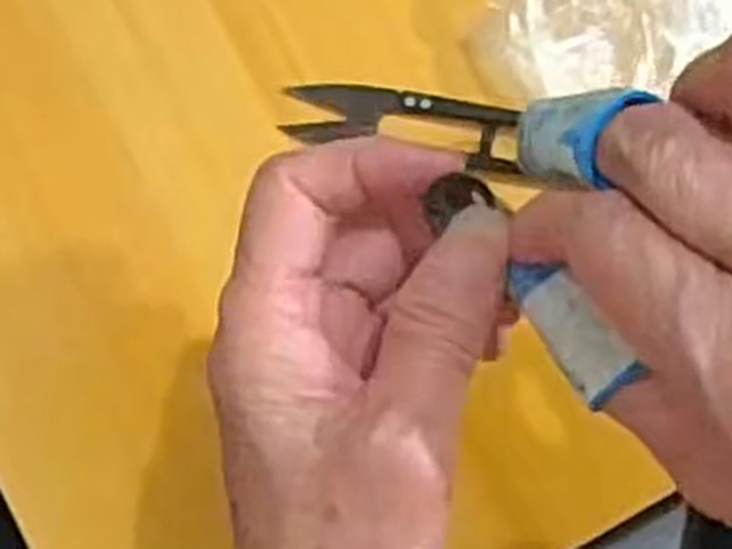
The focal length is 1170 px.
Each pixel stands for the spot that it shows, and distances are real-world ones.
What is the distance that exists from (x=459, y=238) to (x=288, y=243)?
0.038 metres

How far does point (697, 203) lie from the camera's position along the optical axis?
21.1 centimetres

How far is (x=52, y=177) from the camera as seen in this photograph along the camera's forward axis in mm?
374

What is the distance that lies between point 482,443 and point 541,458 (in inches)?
0.73

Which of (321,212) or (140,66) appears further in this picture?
(140,66)

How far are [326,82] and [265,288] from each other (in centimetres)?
13.5

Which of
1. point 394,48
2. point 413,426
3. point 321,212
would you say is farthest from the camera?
point 394,48

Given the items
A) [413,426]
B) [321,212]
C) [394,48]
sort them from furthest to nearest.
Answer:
1. [394,48]
2. [321,212]
3. [413,426]

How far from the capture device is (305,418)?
24.8 cm

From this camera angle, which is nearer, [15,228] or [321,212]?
[321,212]

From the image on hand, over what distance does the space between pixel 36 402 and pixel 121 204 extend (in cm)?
6.7

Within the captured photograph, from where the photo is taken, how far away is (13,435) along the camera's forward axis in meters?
0.366

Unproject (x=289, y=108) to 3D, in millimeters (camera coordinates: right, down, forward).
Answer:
(-25, -54, 373)

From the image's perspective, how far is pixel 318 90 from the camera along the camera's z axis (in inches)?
14.67

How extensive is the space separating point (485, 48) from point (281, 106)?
68 mm

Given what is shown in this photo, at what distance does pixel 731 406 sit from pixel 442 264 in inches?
2.99

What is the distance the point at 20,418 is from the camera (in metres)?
0.367

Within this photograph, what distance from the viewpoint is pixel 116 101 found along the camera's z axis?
37.5 centimetres

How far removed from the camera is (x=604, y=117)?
231 millimetres

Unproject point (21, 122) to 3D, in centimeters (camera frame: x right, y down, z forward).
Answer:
(-11.1, -4.9, 37.5)

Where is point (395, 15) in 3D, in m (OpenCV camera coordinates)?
(0.009, -0.084, 0.371)

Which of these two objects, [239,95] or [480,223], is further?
[239,95]

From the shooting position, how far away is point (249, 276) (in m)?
0.258
